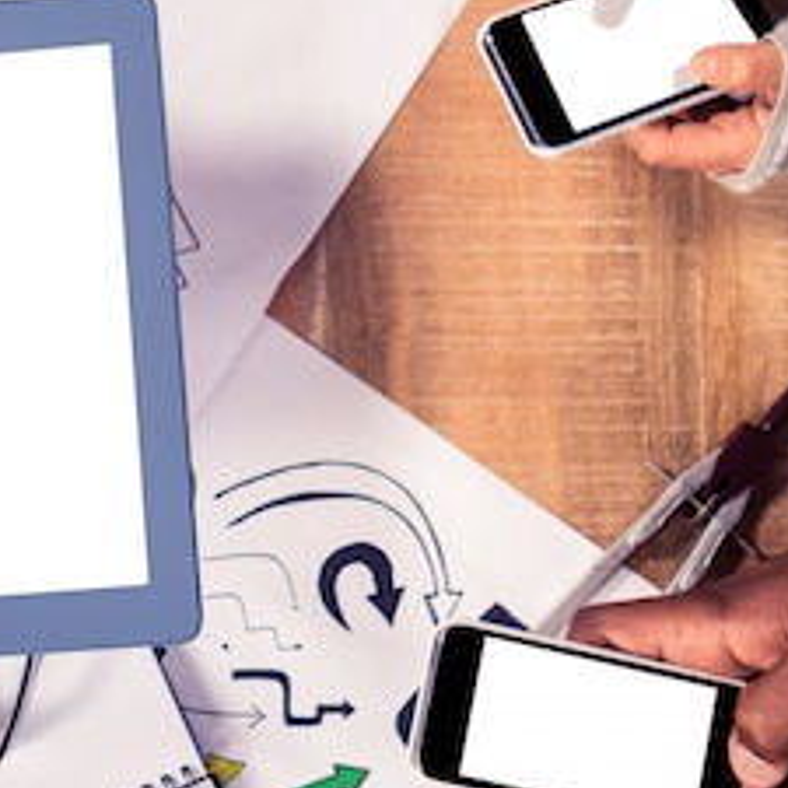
Q: What is the depth value of the black smartphone with white screen at column 579, row 730?
A: 113.4 centimetres
Q: In three-dimensional space, how far apart are the black smartphone with white screen at column 579, row 730 and the tablet blue case at column 145, row 299?
A: 23.7 centimetres
Q: Find the depth of the tablet blue case.
A: 108.7 centimetres
